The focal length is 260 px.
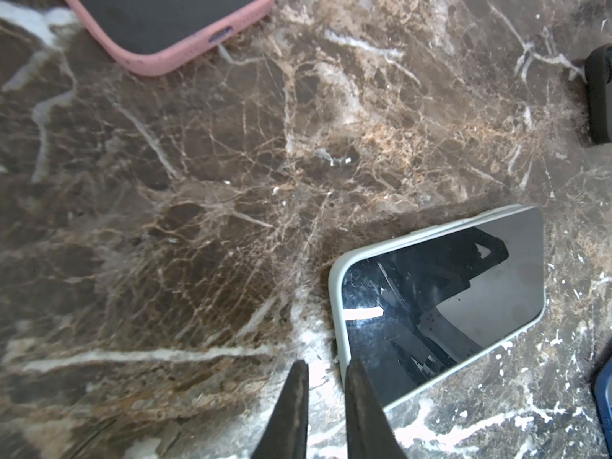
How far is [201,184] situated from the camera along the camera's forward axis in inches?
4.25

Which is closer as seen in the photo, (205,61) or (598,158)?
(205,61)

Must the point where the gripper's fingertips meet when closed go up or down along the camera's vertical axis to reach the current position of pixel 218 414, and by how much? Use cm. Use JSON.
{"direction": "down", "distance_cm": 2.0}

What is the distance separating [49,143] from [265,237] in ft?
0.257

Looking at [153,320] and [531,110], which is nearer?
[153,320]

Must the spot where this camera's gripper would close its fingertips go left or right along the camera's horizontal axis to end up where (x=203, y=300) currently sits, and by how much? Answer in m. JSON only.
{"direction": "left", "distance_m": 0.048}

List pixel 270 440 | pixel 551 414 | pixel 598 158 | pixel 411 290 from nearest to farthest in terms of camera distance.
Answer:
pixel 270 440
pixel 411 290
pixel 551 414
pixel 598 158

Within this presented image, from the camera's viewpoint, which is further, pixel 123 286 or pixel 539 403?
pixel 539 403

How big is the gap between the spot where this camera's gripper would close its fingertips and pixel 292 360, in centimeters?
2.7

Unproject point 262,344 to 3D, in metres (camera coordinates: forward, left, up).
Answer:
(0.114, 0.018, -0.047)

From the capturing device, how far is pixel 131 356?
9.9cm

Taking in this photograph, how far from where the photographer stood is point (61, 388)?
0.093m

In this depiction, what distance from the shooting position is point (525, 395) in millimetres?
167

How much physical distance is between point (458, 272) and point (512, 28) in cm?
17.3

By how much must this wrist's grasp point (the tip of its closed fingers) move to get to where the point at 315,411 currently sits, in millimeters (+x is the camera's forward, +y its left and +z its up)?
(26, 2, -29)

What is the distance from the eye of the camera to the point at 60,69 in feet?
0.313

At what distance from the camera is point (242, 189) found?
113 mm

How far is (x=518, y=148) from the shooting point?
171mm

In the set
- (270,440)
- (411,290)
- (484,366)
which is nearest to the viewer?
(270,440)

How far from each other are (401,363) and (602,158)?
260 millimetres

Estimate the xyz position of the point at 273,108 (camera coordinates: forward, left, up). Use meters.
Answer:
(0.118, 0.014, 0.051)

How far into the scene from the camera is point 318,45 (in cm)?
12.5

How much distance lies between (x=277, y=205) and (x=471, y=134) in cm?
13.3

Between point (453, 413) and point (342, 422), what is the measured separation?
2.95 inches

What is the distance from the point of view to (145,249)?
102mm

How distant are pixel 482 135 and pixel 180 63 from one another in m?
0.174

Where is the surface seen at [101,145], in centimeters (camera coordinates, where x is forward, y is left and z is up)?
(9.8, 7.3, 2.8)
